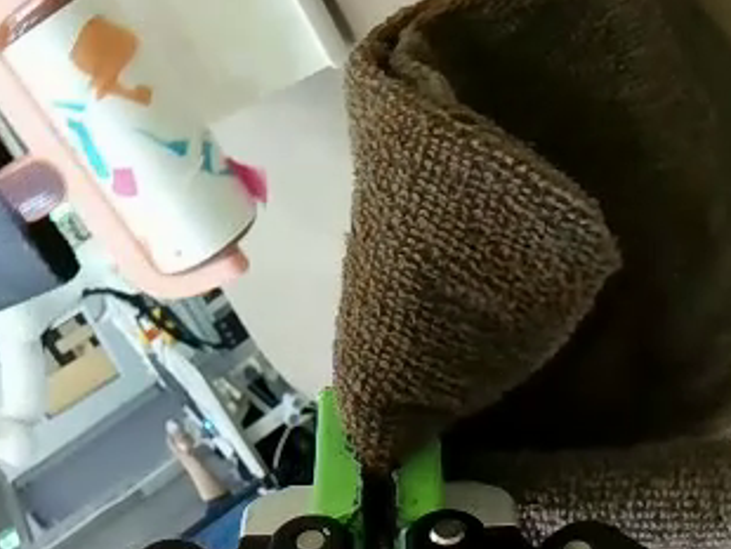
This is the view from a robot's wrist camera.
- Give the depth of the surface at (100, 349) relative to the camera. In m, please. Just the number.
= 2.974
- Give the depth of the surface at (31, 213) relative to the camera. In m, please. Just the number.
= 0.303
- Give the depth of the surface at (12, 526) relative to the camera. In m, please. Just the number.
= 5.385
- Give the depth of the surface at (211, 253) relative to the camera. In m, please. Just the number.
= 0.287
